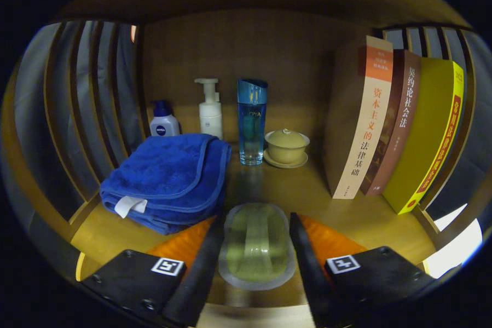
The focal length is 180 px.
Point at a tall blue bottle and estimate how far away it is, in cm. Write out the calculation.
Position in the image: (251, 121)
Endpoints: (238, 122), (265, 123)
Span in pixels = sqrt((265 - 238)^2 + (123 - 122)^2) = 27 px
Actual span: about 5.0 cm
Depth = focal length * actual span / span in pixels = 180 * 5.0 / 27 = 33.3 cm
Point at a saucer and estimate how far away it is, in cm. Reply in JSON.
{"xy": [286, 164], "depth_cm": 34.5}
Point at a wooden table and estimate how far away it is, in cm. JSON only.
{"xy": [315, 195], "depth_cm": 27.6}
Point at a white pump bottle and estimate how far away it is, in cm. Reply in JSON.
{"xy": [210, 108], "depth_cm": 34.1}
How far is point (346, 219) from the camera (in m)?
0.218
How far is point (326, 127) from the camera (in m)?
0.373
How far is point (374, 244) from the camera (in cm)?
16.5
